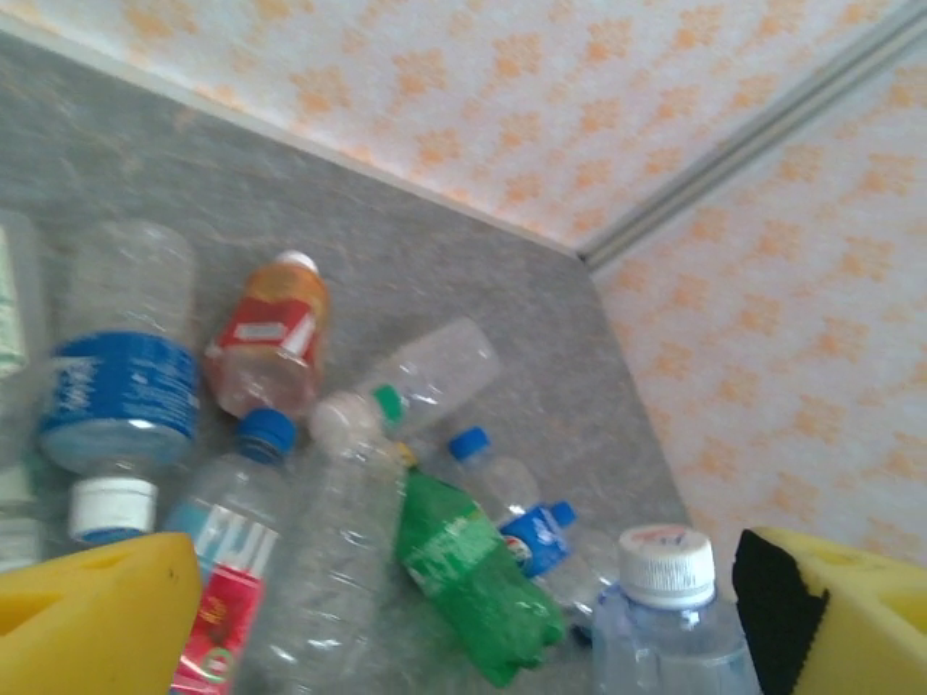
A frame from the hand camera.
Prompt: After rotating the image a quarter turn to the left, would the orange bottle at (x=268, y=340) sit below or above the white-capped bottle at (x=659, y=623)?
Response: Below.

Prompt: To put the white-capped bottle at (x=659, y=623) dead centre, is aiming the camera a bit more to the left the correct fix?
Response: No.

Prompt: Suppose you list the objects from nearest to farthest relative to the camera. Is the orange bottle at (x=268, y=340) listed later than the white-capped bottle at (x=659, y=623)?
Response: Yes.

